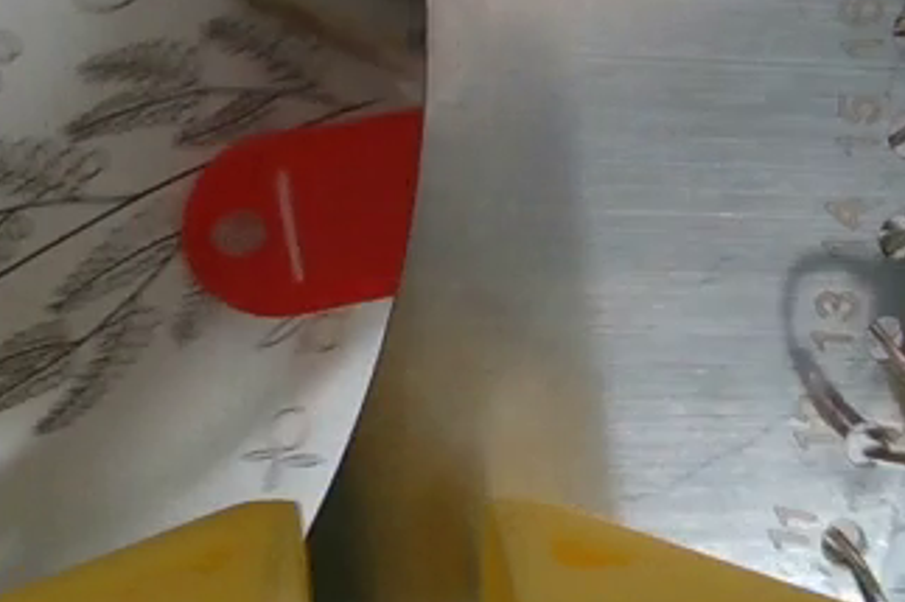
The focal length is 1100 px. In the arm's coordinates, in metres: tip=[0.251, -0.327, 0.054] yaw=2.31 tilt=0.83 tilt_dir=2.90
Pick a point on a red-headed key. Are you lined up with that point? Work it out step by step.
Red-headed key: at (295, 228)
Going straight down, the gripper lands at: (339, 525)
Error right in the picture: about 0.017 m (measured in the arm's xy plane; from this camera angle, the point appears left of the landing spot)
Error up in the picture: about 0.023 m
Picture right, in the arm's axes = (cos(yaw), sin(yaw)) = (cos(2.31), sin(2.31)) = (-0.674, 0.739)
Picture up, in the arm's axes = (-sin(yaw), cos(yaw)) = (-0.739, -0.674)
Move = error right * picture right + error up * picture up = 0.017 * (-0.674, 0.739) + 0.023 * (-0.739, -0.674) = (-0.028, -0.003) m
New position = tip + move = (0.251, -0.327) + (-0.028, -0.003) = (0.223, -0.330) m
Distance to move = sqrt((-0.028)^2 + (-0.003)^2) = 0.028 m
Lined up (within 0.02 m)? 0.028 >= 0.02, so no
